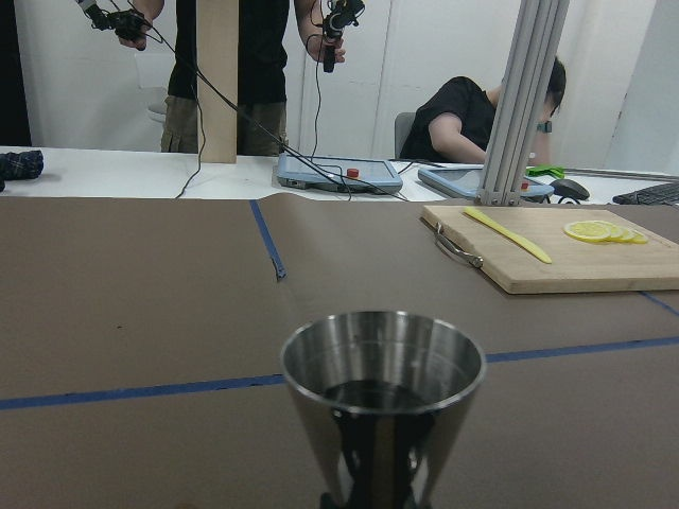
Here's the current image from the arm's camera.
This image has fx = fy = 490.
Give me the direct distance from the surface at (360, 193) to the surface at (585, 387). A rough figure will do. -> About 32 in, straight-line.
In this picture, how far from the camera is the surface at (585, 387)? A rough figure will do. -> Maybe 15 in.
From the camera, how far is the surface at (219, 192)? A rough figure will do. -> I'd estimate 41 in.
How much is the distance from the surface at (401, 457) to the surface at (266, 290)? A rough figure will do. -> It's about 13 in.
